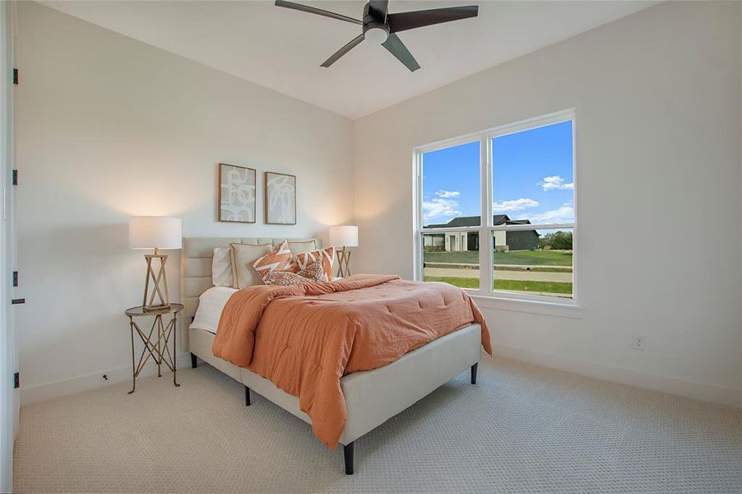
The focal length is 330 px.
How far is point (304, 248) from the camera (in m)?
3.760
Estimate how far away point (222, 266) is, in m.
3.100
